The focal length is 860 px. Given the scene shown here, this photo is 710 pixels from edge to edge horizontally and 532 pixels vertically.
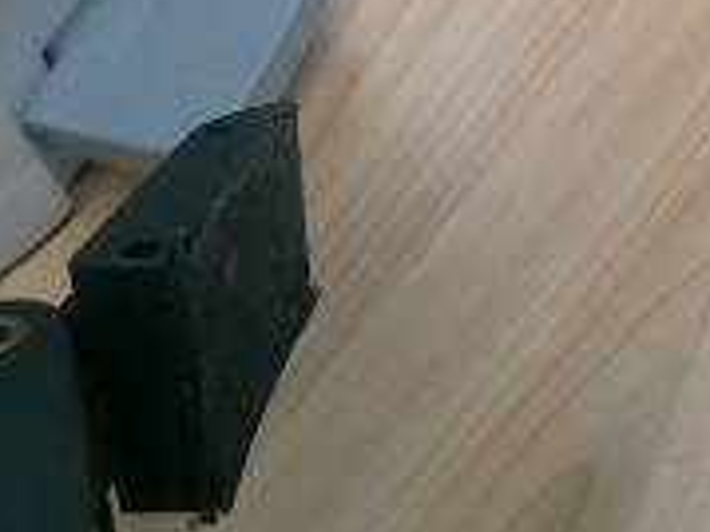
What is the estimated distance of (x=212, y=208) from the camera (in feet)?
0.28

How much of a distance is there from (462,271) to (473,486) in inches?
1.59

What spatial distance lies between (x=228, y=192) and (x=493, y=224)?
9.2 cm

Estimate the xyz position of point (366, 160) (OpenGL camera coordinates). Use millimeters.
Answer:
(3, 22, -180)

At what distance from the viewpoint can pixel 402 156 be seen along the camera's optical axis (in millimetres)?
180

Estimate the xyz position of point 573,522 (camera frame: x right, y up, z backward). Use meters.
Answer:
(0.037, -0.043, -0.146)

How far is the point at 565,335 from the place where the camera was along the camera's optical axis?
159mm

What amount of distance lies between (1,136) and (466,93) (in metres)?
0.09

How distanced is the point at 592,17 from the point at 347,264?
0.08 m

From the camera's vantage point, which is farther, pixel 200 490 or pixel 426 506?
pixel 426 506

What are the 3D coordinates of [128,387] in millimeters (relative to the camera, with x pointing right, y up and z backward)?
(-19, -10, -81)

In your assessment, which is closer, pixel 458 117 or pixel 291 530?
pixel 291 530

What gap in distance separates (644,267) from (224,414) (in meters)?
0.10

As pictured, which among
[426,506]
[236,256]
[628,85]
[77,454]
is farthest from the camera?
[628,85]

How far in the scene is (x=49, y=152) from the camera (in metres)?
0.17

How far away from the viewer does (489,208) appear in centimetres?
17.2

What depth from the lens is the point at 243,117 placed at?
0.11 meters

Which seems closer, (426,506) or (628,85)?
(426,506)

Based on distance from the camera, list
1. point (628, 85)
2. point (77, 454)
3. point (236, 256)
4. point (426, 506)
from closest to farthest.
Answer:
point (77, 454) → point (236, 256) → point (426, 506) → point (628, 85)

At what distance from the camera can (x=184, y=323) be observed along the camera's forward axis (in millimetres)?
79

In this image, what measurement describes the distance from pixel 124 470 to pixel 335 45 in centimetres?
13.0

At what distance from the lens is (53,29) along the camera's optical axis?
0.535ft

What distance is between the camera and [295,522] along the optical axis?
15.3 cm
